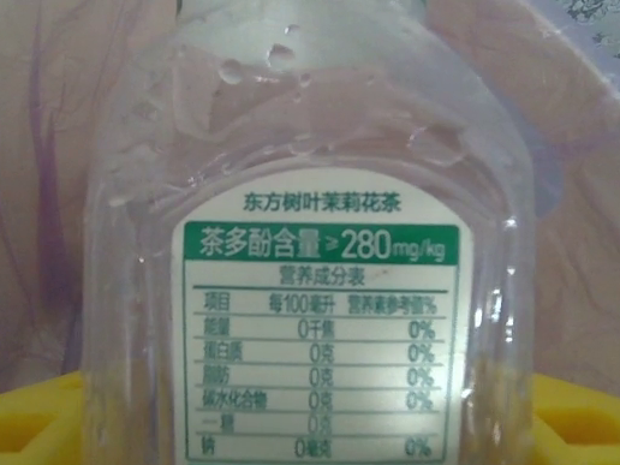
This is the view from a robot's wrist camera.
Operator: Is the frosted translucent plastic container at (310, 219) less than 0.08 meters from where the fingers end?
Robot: yes
